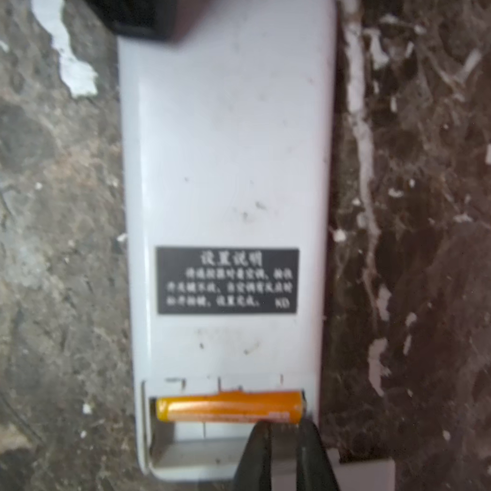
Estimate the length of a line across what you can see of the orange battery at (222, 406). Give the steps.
True size ≈ 4.2 cm
Endpoints: (155, 406), (303, 407)
Size in the image = √((303 - 155)² + (407 - 406)²) = 148 px
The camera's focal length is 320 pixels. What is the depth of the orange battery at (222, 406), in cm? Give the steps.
Distance = focal length · true size / size in the image = 320 · 4.2 / 148 = 9.1 cm
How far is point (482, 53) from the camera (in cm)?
10.3
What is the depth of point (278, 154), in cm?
8.0
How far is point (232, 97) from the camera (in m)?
0.076
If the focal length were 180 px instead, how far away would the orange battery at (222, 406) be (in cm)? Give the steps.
Distance = focal length · true size / size in the image = 180 · 4.2 / 148 = 5.1 cm
